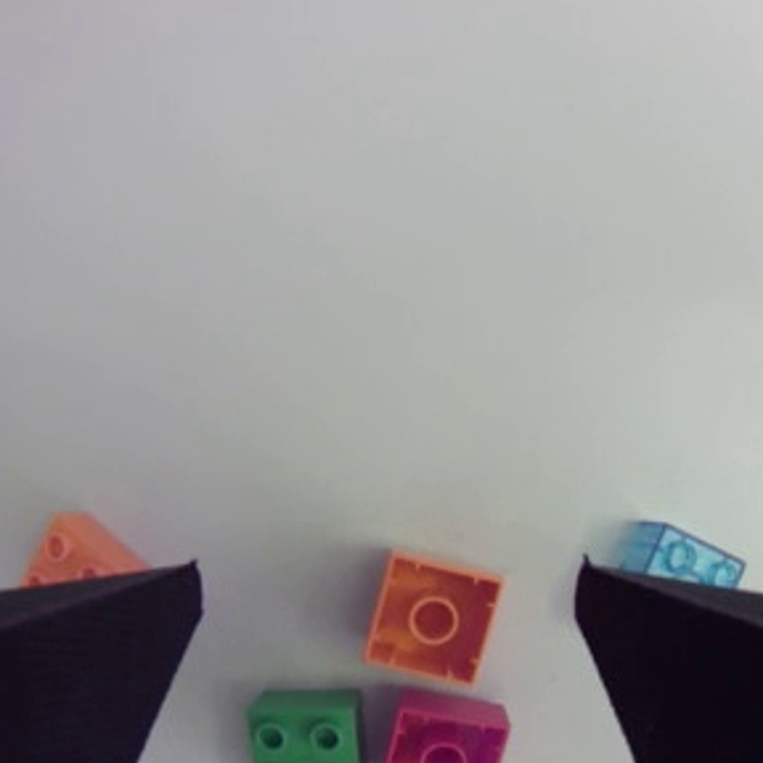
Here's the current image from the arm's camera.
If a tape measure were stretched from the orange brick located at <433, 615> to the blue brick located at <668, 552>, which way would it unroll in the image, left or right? right
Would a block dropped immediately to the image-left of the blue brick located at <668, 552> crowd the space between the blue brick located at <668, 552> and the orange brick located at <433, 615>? yes
